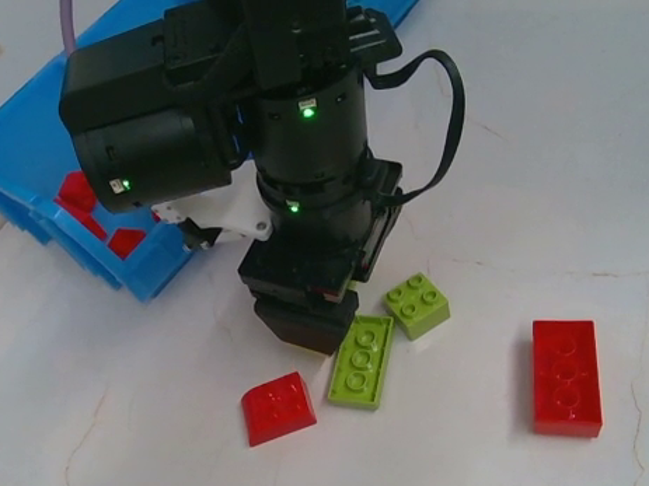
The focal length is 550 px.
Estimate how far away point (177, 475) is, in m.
0.37
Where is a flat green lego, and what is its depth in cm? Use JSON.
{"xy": [360, 360], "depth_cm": 36.0}
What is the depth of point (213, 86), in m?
0.21
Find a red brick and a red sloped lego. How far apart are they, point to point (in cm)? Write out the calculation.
Red brick: pixel (565, 377), depth ≈ 30.0 cm
Red sloped lego: pixel (279, 406), depth ≈ 35.6 cm
Offset in the image plane ≈ 15.8 cm
Depth offset = 35.6 - 30.0 = 5.6 cm
Total distance = sqrt(offset in the image plane^2 + depth offset^2) = sqrt(15.8^2 + 5.6^2) = 16.8 cm
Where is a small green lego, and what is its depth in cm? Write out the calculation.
Position in the image: (418, 304)
Edge pixels: (402, 282), (432, 327)
Size in the image = sqrt((432 - 402)^2 + (327 - 282)^2) = 54 px
True size ≈ 3.7 cm
Distance from the camera = focal length * true size / size in the image = 550 * 3.7 / 54 = 37.7 cm
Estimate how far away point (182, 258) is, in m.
0.45
